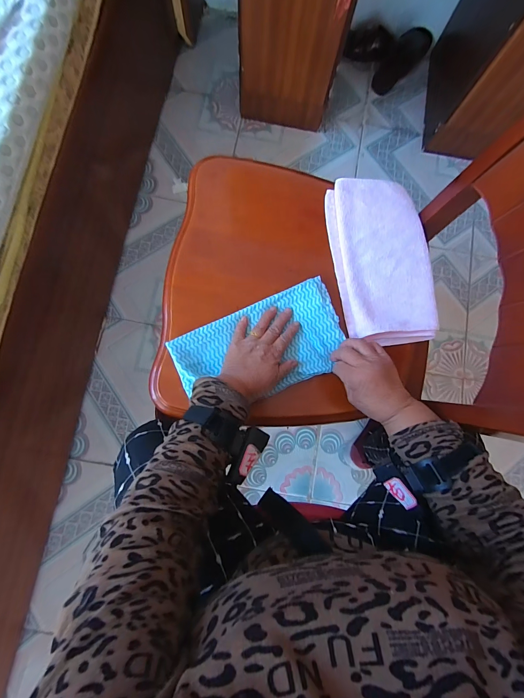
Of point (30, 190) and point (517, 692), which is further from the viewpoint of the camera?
point (30, 190)

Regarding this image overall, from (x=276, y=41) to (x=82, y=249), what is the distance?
2.286ft

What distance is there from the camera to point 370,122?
99.9 cm

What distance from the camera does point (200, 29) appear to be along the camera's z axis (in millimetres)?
1003

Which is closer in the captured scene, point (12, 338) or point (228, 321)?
point (228, 321)

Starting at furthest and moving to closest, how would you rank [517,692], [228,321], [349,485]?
1. [349,485]
2. [228,321]
3. [517,692]

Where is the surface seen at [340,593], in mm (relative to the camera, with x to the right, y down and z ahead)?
(52, 164, 205)

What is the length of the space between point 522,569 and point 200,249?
20.39 inches

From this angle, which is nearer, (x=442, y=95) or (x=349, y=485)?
(x=349, y=485)

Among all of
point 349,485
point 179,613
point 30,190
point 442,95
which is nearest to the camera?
point 179,613

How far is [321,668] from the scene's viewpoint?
6.98 inches

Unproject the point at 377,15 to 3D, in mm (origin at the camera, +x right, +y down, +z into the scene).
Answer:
(380, -1101, 1000)

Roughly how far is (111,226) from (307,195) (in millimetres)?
595

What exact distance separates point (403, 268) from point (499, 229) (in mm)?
127

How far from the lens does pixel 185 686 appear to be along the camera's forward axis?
0.17m

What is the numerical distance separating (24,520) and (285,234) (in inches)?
31.42

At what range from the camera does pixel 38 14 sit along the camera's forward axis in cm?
47.8

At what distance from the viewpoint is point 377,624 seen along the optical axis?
0.19 m

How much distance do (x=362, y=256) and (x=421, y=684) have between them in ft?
1.52

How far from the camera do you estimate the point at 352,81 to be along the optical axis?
1.00m

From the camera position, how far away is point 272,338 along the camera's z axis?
441 millimetres

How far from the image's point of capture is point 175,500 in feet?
0.92

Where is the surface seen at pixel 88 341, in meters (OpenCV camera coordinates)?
(-0.459, -0.021, 0.803)
